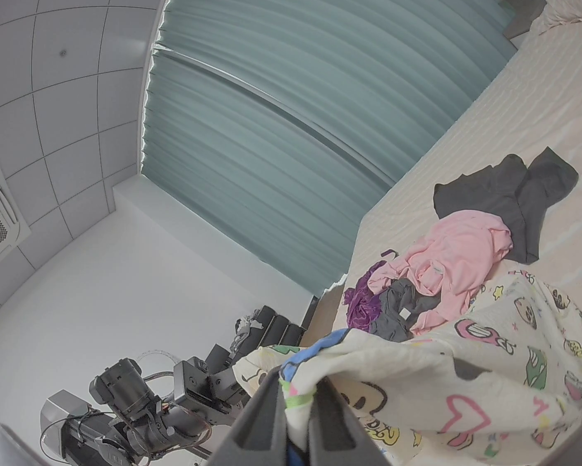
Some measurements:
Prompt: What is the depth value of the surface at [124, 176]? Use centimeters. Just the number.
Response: 229.9

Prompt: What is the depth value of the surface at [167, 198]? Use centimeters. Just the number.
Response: 246.7

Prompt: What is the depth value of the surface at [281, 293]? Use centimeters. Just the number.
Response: 236.4

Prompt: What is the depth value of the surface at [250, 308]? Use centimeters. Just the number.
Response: 236.8

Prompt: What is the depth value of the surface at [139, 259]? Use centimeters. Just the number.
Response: 220.1

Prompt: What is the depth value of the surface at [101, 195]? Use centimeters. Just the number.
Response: 206.9

